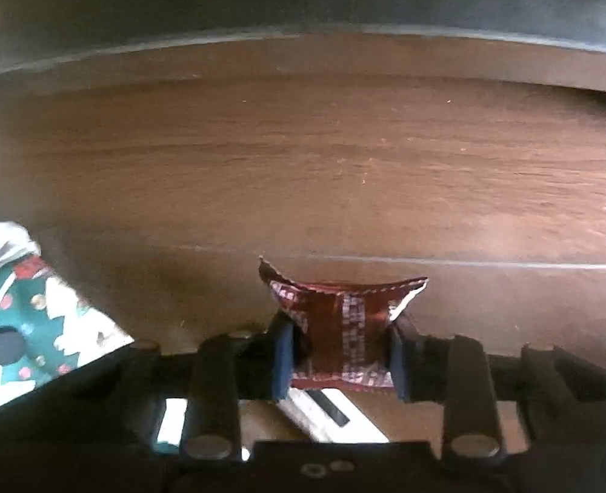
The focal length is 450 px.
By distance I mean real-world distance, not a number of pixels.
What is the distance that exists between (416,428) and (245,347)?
153 millimetres

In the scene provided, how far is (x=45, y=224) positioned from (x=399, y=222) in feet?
0.717

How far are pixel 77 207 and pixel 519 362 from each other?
0.838 ft

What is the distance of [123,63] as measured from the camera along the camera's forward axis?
0.136 metres

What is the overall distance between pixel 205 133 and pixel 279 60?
112 mm

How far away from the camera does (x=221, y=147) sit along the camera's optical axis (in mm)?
236

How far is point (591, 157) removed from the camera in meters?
0.198

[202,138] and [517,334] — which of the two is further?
[202,138]

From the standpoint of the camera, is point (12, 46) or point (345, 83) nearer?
point (12, 46)

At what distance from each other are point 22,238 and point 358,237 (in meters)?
0.208

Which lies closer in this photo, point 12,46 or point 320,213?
point 12,46

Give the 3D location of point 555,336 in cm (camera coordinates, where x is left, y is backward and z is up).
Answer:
(-12.8, -20.3, -4.9)

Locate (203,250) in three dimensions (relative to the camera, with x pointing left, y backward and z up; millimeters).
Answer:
(53, -237, -2)

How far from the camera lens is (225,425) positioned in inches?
2.56

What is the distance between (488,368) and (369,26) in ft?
0.300

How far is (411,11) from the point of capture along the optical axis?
0.355 feet

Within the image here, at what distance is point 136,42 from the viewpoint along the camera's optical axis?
0.408 ft

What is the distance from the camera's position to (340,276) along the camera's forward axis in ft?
0.734

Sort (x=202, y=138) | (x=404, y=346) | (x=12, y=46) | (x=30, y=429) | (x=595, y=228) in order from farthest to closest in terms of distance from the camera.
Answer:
(x=202, y=138) > (x=595, y=228) > (x=12, y=46) > (x=404, y=346) > (x=30, y=429)

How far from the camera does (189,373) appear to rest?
8.5cm

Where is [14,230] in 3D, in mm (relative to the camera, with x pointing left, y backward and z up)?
(185, -245, 7)

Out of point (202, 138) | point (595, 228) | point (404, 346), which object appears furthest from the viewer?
point (202, 138)

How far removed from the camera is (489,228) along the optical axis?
21.0cm
